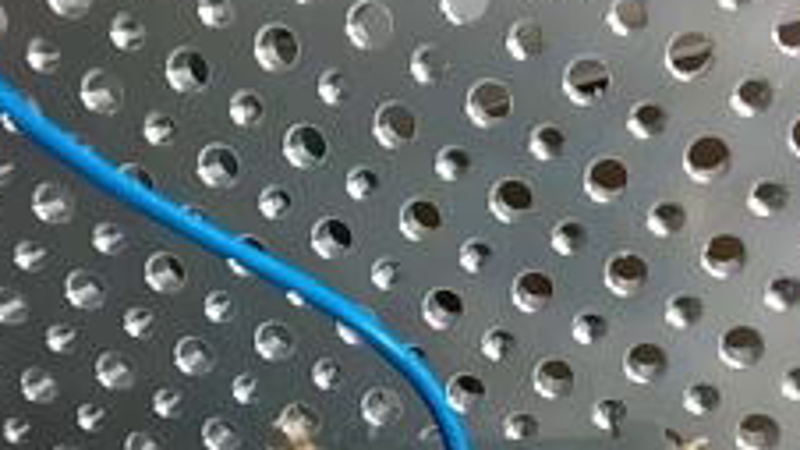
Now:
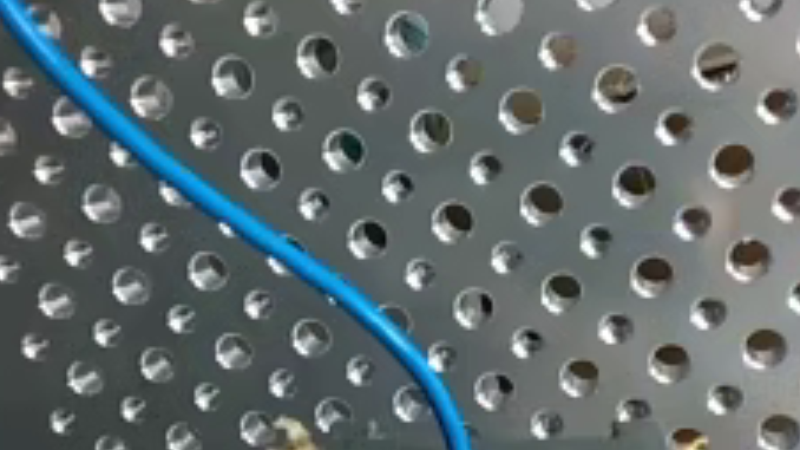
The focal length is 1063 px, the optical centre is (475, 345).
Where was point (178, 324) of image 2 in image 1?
[58, 344]
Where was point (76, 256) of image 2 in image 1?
out of view
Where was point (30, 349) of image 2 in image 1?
out of view
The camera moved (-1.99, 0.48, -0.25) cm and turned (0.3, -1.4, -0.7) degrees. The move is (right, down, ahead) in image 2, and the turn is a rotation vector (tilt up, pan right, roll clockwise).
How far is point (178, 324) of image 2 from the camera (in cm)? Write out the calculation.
Match in image 1: (58, 344)
Lens distortion: small
Without the rotation = (58, 344) rotated by (-0.3, 1.4, 0.7) degrees = (88, 345)
Parallax in x = 88 - 178 = -90 px
Pixels from centre = 88 - 475 = -387 px
Depth = (focal length * move right - pixels from centre * move ahead) / parallax = (1063 * (-1.99) - (-387) * (-0.25)) / (-90) = (-2115.37 - 96.75) / (-90) = -2212.12 / (-90) = 24.6 cm
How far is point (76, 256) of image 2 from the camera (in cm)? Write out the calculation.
Match in image 1: out of view, so can't triangulate
Depth by eye ≈ 25.4 cm
